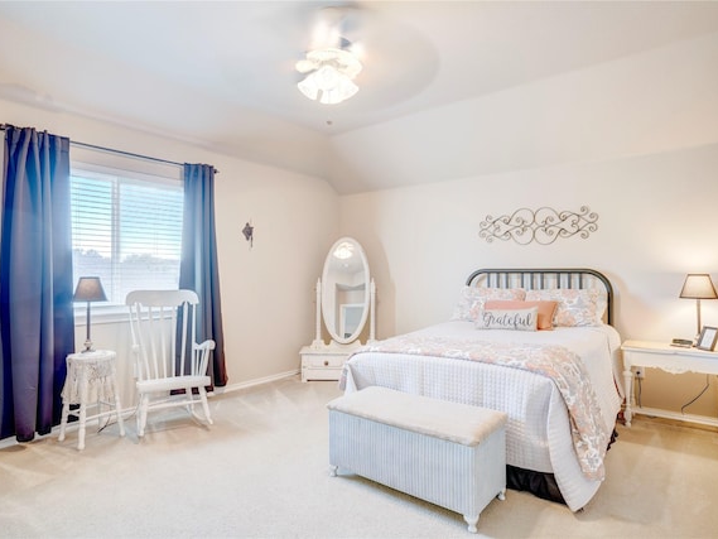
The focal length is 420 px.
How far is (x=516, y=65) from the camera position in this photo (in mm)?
2982

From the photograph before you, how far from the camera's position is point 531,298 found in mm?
3741

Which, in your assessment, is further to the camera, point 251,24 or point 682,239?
point 682,239

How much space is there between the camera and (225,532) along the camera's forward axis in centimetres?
187

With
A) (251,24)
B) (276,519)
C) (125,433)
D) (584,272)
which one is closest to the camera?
(276,519)

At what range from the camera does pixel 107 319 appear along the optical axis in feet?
10.7

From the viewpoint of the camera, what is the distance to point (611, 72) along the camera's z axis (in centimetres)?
306

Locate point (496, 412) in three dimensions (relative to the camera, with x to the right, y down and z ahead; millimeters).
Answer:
(694, 722, 2136)

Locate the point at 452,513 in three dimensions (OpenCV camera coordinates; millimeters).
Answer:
(451, 1182, 2042)

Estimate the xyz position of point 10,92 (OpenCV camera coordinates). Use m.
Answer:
(-2.31, -1.17, 2.71)

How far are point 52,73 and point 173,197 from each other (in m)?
1.28

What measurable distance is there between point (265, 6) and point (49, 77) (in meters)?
1.65

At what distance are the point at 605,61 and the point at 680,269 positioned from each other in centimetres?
176

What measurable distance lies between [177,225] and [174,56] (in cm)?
152

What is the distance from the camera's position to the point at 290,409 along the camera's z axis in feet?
11.7

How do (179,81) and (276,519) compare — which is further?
(179,81)

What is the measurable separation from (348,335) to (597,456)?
3.08m

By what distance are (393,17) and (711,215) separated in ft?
9.49

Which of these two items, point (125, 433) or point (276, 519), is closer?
point (276, 519)

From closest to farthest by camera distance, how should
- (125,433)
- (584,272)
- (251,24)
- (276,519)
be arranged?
(276,519) < (251,24) < (125,433) < (584,272)

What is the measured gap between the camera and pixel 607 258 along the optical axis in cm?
374

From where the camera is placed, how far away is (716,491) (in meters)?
2.25

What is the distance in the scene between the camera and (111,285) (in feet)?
11.1
